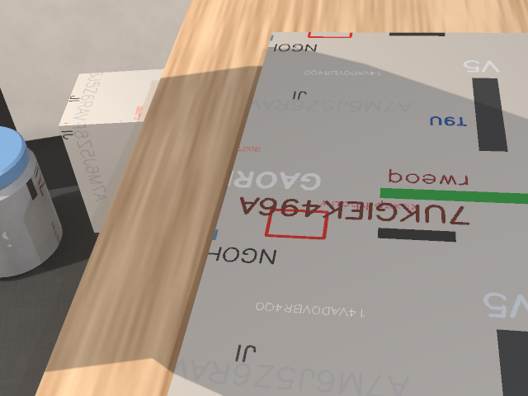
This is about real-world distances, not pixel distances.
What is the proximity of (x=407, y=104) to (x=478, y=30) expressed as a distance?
0.282 feet

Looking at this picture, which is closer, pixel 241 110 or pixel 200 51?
pixel 241 110

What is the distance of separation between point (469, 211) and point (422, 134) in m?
0.045

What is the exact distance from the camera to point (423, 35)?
33.5cm

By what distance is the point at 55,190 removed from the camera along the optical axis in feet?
2.234

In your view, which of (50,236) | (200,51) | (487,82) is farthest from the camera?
(50,236)

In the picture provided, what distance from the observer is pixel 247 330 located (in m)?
0.218

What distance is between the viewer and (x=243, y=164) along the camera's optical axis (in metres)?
0.276

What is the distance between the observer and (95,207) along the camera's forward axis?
0.506 m

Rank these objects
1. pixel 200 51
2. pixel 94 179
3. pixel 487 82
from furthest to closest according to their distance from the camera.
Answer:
pixel 94 179 → pixel 200 51 → pixel 487 82

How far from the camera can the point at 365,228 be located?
0.245 meters

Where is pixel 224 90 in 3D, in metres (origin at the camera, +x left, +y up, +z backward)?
(0.018, 0.049, -0.335)

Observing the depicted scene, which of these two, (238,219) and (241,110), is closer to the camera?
(238,219)

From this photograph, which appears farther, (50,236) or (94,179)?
(50,236)

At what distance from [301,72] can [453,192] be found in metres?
0.099

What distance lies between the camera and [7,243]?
0.573 meters

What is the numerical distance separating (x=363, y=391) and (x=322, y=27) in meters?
0.221

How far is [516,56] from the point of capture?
12.43 inches

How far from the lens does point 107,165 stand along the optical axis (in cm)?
48.0

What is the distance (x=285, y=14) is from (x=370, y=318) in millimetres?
214

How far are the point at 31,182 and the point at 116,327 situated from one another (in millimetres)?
360

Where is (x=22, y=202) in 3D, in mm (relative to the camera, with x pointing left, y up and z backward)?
(186, -4, -562)

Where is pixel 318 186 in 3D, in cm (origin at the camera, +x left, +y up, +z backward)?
(-2.0, 0.4, -26.3)
